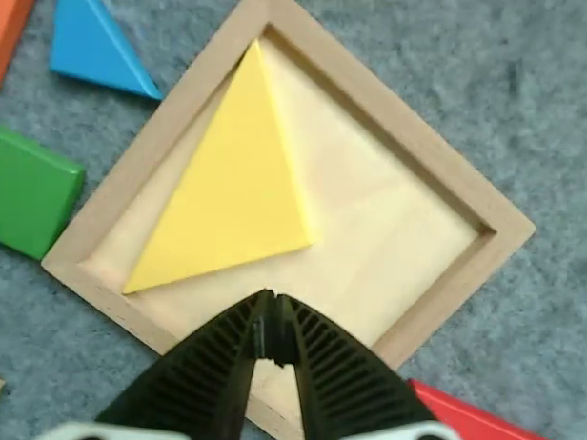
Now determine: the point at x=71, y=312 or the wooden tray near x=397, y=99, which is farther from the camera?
the point at x=71, y=312

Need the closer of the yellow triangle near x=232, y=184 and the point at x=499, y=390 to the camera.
the yellow triangle near x=232, y=184

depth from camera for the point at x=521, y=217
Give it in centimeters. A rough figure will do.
14 centimeters

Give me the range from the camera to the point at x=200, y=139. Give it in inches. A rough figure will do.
6 inches

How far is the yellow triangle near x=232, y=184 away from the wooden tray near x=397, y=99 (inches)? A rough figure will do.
2 inches

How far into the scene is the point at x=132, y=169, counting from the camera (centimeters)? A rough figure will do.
14 centimeters

